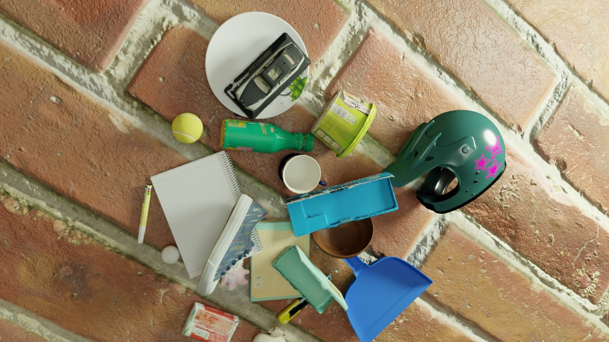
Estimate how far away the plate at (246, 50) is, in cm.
97.1
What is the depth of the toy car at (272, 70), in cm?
93.1
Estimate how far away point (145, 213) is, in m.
0.96
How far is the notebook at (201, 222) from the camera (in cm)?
97.8
